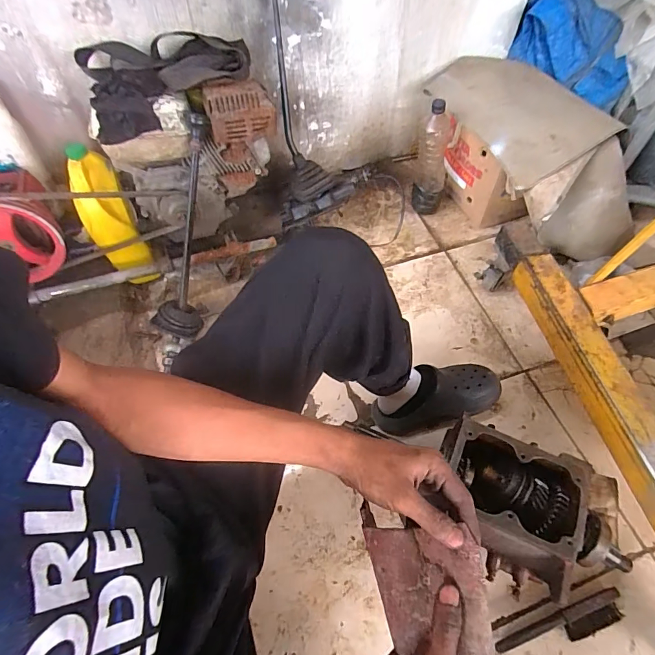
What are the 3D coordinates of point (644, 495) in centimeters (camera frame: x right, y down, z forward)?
(53.4, 28.3, 63.4)

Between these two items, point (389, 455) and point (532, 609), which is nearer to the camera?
point (389, 455)

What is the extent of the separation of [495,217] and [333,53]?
0.607 m

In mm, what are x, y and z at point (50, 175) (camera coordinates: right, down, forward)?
(-666, -365, 1026)

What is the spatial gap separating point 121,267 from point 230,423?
30.26 inches

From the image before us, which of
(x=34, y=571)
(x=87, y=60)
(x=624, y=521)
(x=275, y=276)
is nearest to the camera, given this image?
(x=34, y=571)

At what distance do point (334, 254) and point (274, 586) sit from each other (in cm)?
59.7

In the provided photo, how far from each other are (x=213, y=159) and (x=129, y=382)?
701 millimetres

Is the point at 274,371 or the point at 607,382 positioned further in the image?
the point at 607,382

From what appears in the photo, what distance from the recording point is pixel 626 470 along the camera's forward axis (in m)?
0.659

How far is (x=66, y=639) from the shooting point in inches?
9.05

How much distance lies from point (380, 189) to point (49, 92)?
2.727ft

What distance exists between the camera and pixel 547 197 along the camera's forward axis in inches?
36.44

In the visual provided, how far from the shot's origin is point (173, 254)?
1.036 m

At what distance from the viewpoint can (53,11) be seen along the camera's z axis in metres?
0.830

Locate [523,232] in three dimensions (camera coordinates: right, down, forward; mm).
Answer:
(466, -222, 934)

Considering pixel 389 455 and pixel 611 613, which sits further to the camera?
pixel 611 613

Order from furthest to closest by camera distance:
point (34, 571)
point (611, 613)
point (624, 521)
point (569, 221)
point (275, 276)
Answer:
point (569, 221) → point (624, 521) → point (611, 613) → point (275, 276) → point (34, 571)

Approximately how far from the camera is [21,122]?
954 mm

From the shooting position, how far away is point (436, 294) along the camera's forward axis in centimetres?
103.9

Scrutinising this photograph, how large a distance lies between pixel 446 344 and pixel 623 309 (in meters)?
0.376

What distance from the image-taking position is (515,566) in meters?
0.579

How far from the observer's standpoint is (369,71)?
3.632 feet
